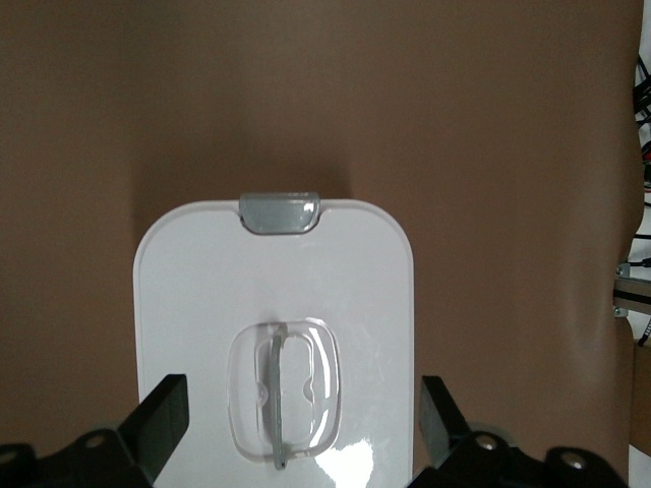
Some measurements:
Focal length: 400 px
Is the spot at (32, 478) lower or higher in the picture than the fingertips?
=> Lower.
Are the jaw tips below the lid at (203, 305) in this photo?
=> Yes.
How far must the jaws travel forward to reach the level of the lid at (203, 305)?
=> About 15 cm.
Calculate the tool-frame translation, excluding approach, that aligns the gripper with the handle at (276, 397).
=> Left 3 cm / down 8 cm.
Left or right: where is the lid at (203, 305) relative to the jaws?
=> Left.
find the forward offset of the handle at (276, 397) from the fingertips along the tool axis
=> About 17 cm.
